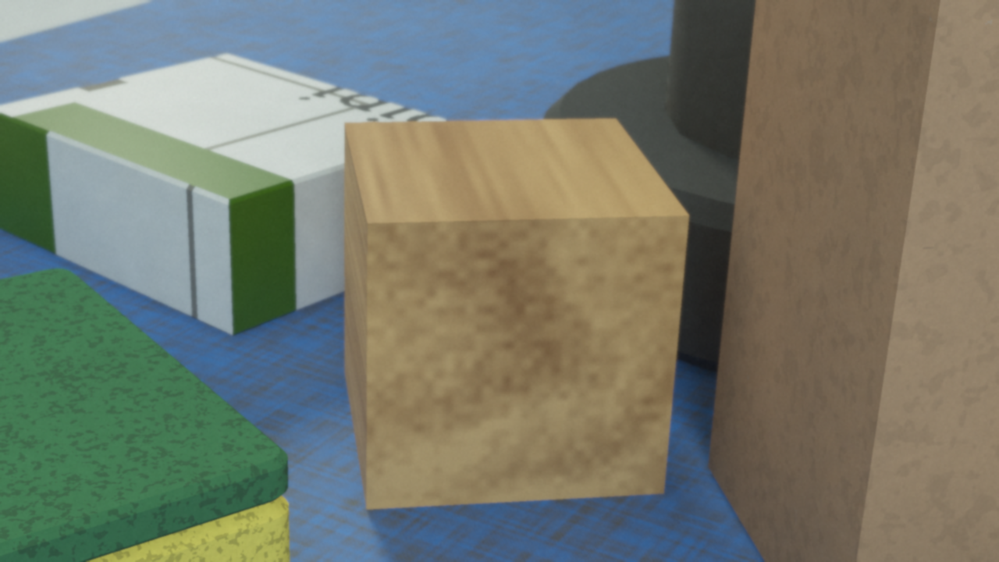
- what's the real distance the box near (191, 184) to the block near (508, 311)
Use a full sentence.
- In the real scene, the box near (191, 184) and the block near (508, 311) are separated by 92 mm, point to point.
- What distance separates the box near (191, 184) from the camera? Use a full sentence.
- The camera sees the box near (191, 184) at a depth of 308 mm.
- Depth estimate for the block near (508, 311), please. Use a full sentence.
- From the lens, the block near (508, 311) is about 245 mm away.
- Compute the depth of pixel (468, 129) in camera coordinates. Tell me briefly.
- The depth of pixel (468, 129) is 279 mm.
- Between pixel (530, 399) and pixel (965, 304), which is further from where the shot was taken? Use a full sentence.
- Of pixel (965, 304) and pixel (530, 399), the camera is farther from pixel (530, 399).
